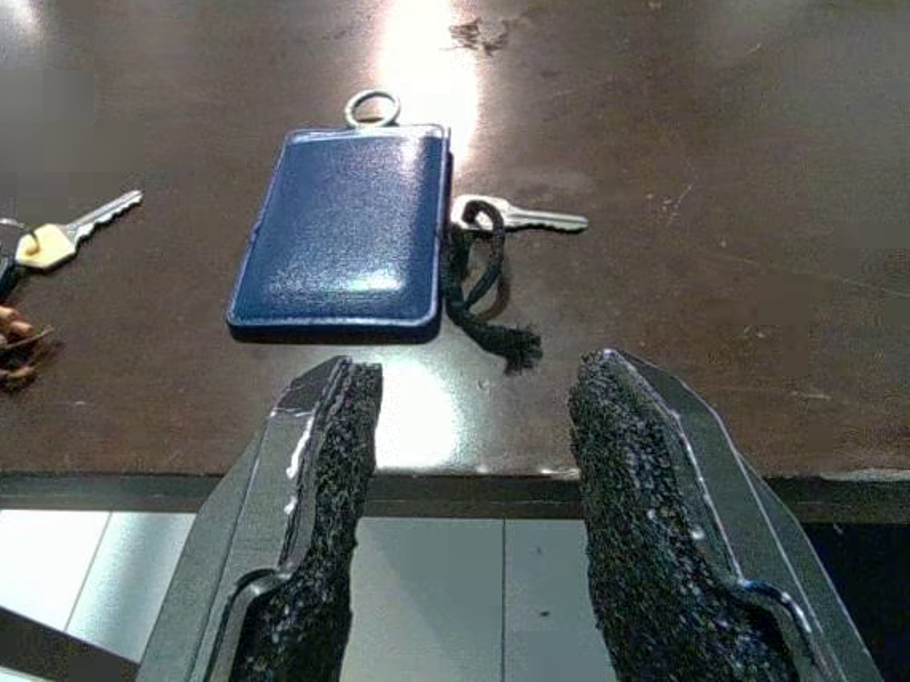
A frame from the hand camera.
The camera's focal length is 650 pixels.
<question>How much is the width of the blue leatherette card pouch in millimeters? Return JSON.</question>
<answer>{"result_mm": 69}</answer>
<question>Can you tell how far the silver key @ (518, 219) is from the camera in millimeters? Return JSON.</question>
<answer>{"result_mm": 236}</answer>
